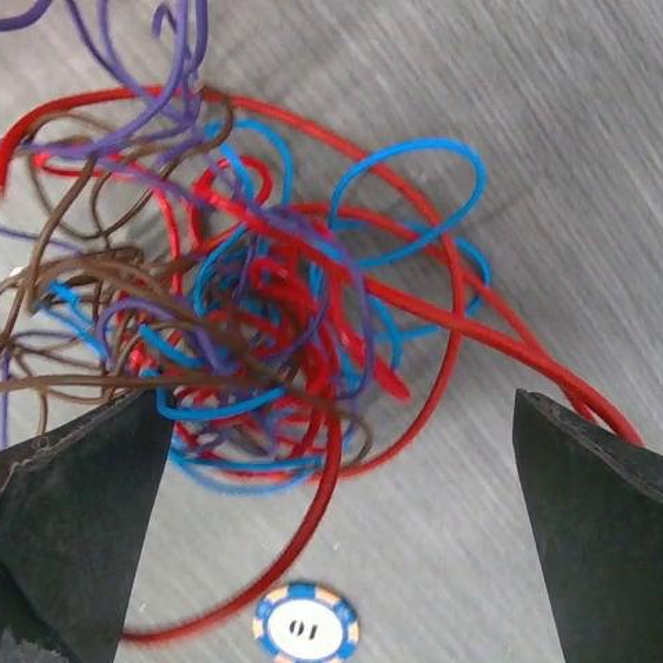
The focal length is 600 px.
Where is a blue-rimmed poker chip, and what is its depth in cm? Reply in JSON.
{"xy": [305, 625], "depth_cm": 22.3}
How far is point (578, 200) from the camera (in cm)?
16.6
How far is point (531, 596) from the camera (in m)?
0.21
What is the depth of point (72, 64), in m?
0.17
